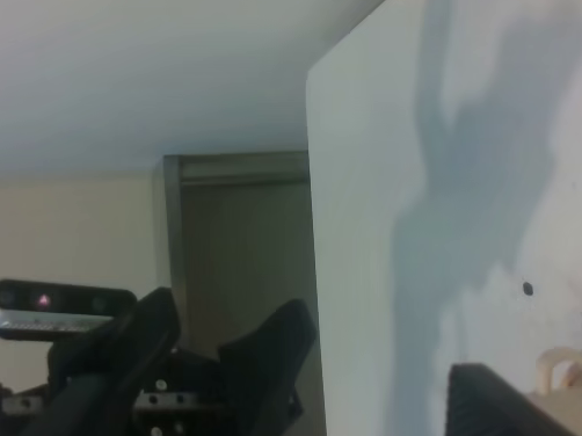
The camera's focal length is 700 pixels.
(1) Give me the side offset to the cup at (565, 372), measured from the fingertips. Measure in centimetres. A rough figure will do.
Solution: Right 13 centimeters.
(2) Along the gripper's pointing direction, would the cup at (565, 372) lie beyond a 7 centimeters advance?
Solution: Yes.
